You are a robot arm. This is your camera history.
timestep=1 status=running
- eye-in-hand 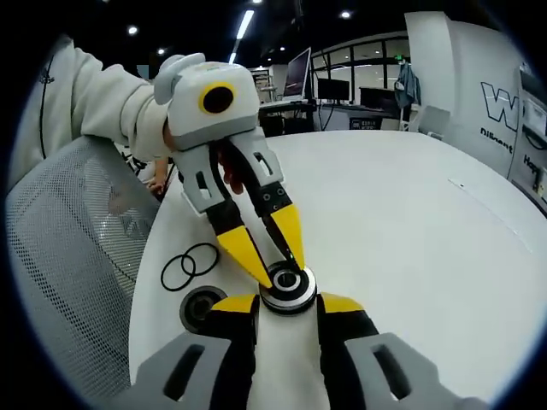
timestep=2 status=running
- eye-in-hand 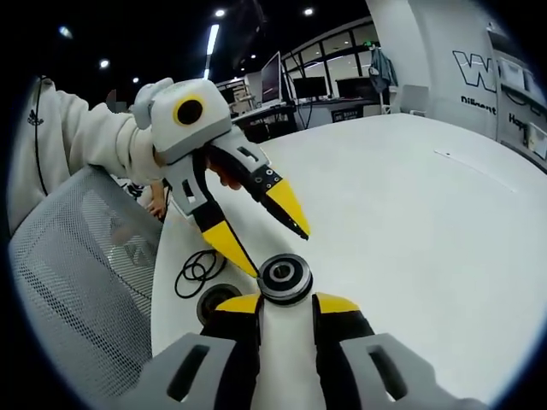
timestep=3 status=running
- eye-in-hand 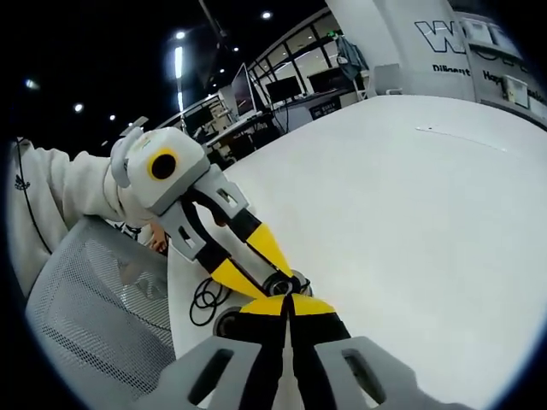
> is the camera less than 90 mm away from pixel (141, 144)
no
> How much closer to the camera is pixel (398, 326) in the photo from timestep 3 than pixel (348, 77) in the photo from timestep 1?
3007 mm
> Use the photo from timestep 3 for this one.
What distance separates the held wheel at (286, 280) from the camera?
around 138 mm
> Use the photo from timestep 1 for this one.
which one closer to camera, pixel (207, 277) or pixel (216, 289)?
pixel (216, 289)
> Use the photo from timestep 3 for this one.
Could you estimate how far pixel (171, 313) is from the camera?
around 173 mm
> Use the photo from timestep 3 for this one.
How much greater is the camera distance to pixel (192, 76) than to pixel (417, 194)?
around 2946 mm
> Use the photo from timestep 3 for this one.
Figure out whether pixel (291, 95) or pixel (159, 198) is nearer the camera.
pixel (159, 198)
